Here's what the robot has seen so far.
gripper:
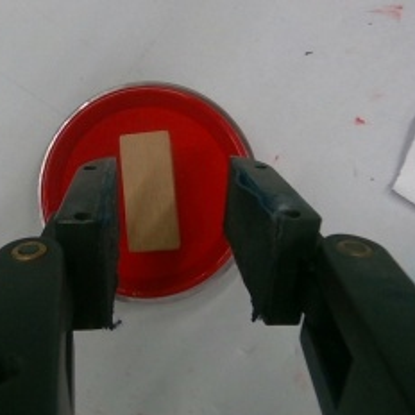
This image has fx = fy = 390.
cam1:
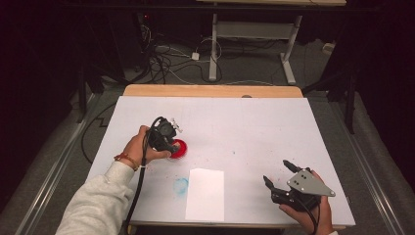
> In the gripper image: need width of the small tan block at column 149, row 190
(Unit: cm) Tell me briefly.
Roughly 1.4 centimeters.
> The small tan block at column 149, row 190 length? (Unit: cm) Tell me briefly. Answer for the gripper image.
I'd put the small tan block at column 149, row 190 at 3.2 centimeters.
